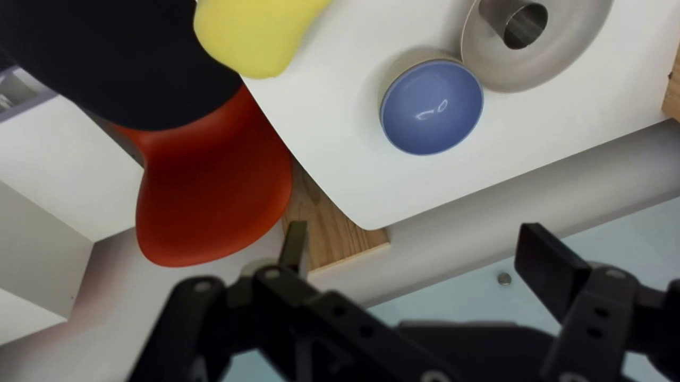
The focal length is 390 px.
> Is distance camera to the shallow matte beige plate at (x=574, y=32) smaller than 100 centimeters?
Yes
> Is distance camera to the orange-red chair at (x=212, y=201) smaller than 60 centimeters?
No
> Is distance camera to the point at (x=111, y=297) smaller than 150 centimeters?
Yes
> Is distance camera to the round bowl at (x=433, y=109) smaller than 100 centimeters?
Yes
